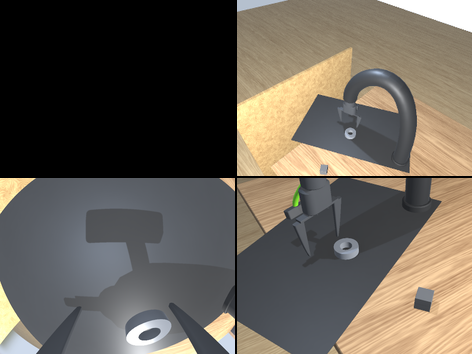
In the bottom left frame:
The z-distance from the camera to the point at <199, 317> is 5.1in.
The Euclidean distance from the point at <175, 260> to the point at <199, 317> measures 6.3in.
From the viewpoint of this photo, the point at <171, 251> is 3.6in away.
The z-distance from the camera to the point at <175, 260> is 3.7in.
